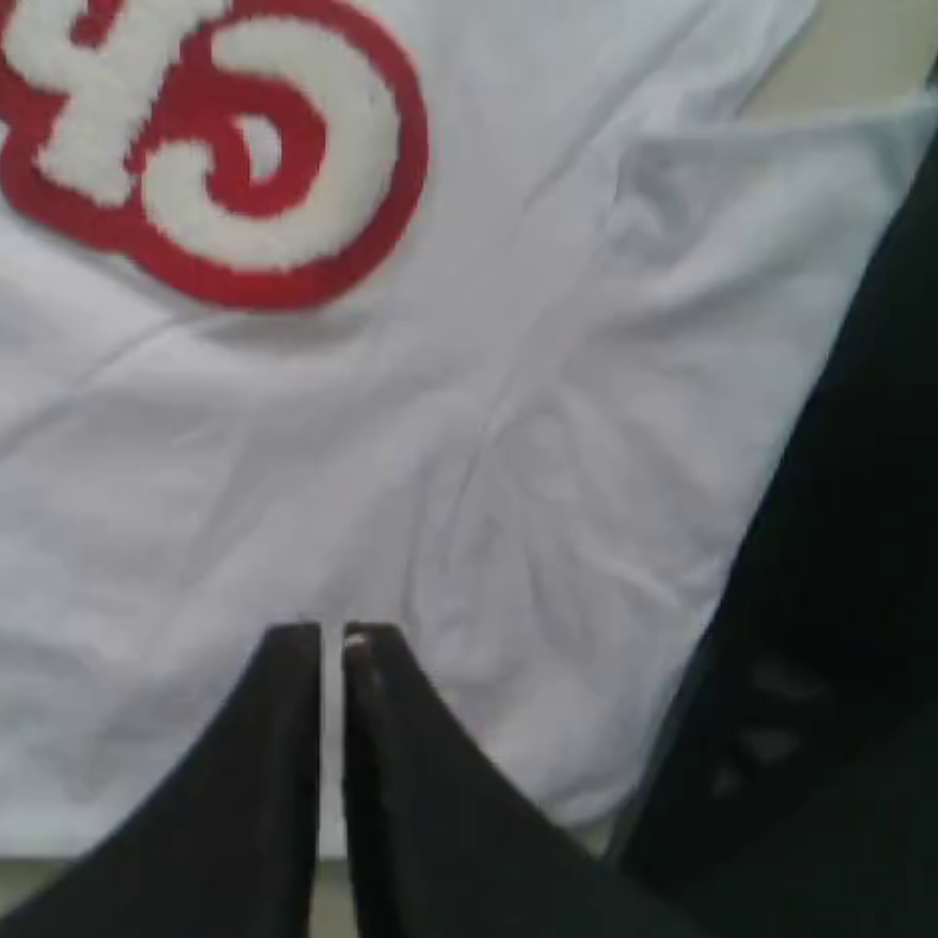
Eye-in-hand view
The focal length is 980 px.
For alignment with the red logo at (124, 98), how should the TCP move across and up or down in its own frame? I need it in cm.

Left by 5.3 cm, up by 6.4 cm.

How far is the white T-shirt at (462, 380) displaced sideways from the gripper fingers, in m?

Right by 0.035 m.

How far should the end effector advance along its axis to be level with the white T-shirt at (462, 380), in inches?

6.1 in.

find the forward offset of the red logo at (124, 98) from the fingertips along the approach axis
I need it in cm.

16.3 cm.

